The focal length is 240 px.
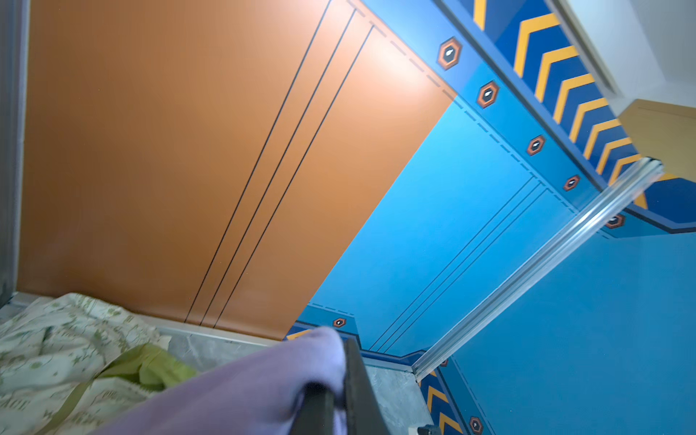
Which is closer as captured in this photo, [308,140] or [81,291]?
[308,140]

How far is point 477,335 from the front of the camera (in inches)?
34.22

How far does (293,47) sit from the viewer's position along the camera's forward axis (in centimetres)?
38.3

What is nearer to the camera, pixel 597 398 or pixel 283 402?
pixel 283 402

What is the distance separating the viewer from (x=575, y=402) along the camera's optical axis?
0.615 meters

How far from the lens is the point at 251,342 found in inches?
26.78

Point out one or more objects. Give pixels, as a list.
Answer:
- cloth [241, 392]

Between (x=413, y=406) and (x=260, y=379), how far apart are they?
3.177ft

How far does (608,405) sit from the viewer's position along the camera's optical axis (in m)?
0.569

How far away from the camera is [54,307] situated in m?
0.460

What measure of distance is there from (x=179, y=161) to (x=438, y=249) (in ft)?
2.104

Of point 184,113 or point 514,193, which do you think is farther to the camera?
point 514,193

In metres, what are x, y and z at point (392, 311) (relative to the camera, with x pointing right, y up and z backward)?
(0.168, -0.298, -0.794)

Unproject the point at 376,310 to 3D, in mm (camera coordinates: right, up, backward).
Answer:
(111, -285, -772)

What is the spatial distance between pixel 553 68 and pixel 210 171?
688mm

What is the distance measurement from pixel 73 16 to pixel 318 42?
0.325 metres

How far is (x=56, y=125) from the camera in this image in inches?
14.93

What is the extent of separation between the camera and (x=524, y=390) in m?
0.705
